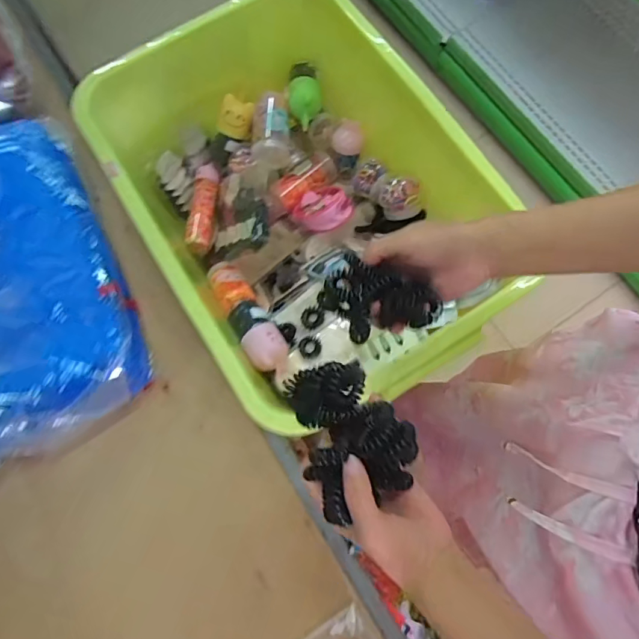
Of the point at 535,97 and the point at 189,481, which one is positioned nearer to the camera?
the point at 189,481

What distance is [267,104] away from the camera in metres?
0.688

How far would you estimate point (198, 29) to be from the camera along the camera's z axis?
0.622 metres

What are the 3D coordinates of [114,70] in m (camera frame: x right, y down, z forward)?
(-0.267, -0.325, 0.593)

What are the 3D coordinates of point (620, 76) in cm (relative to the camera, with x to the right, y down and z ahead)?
(85.5, -69.2, 129.6)

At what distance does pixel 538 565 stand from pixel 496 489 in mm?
123

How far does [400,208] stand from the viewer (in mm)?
668

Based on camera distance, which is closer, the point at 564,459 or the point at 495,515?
the point at 564,459

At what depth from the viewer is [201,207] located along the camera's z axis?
748 mm

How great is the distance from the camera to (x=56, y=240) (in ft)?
1.679

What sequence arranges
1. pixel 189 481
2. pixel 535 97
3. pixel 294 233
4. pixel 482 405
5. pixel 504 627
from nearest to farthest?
1. pixel 504 627
2. pixel 189 481
3. pixel 482 405
4. pixel 294 233
5. pixel 535 97

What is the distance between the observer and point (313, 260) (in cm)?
73.5

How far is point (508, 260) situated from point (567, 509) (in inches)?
7.58

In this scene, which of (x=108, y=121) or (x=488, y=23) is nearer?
(x=108, y=121)

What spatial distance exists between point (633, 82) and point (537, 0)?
15.24 inches

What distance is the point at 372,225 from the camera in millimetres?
749

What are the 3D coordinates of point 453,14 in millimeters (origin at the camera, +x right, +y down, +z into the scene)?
(412, -939, 1401)

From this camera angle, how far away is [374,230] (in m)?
0.734

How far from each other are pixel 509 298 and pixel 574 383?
12.6 centimetres

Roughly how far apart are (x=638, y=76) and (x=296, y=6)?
45.66 inches

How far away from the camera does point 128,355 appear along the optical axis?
458 mm

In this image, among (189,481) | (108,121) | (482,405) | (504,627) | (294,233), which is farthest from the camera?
(294,233)

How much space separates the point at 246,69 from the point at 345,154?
0.205 meters
